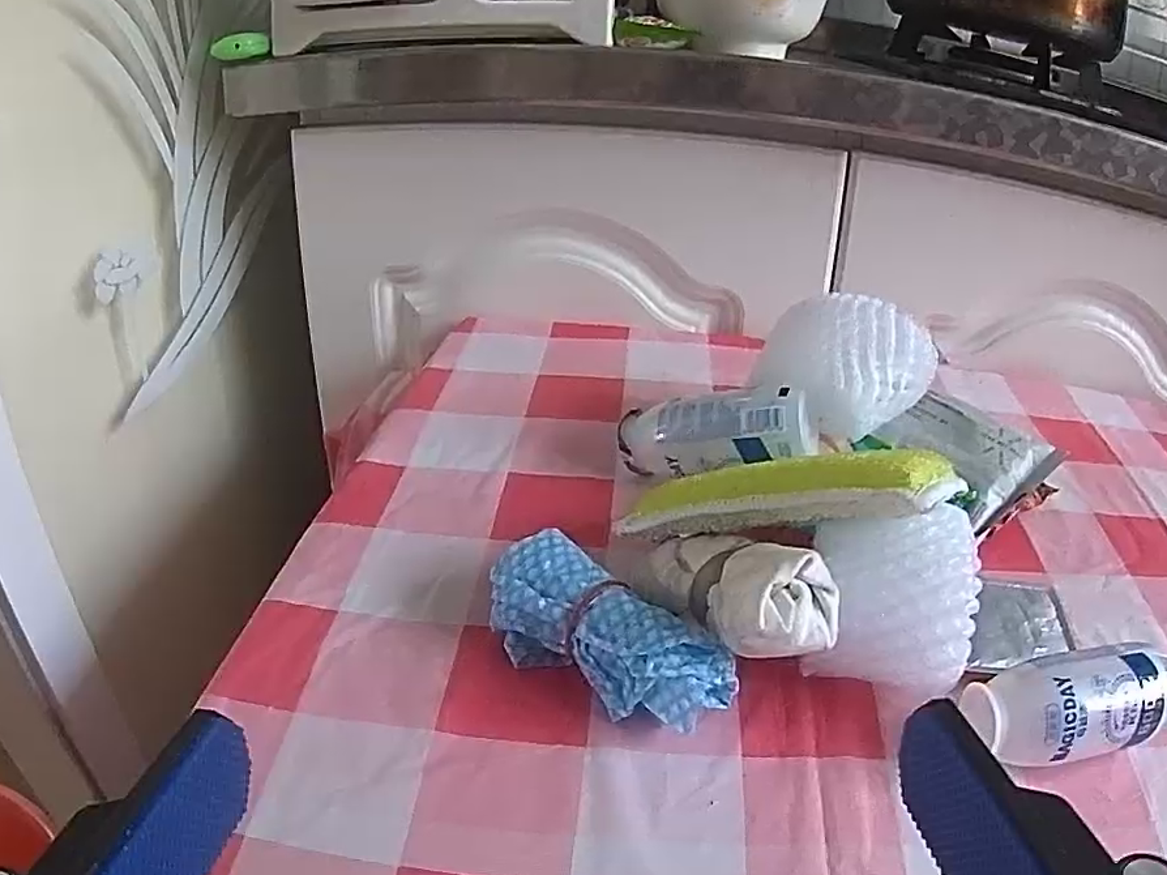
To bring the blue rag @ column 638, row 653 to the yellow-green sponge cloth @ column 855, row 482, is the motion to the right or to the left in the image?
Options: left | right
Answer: right
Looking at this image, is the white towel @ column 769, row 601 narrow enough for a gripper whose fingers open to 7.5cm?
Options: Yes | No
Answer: Yes
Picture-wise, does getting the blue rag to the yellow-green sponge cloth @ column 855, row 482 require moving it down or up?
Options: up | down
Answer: up
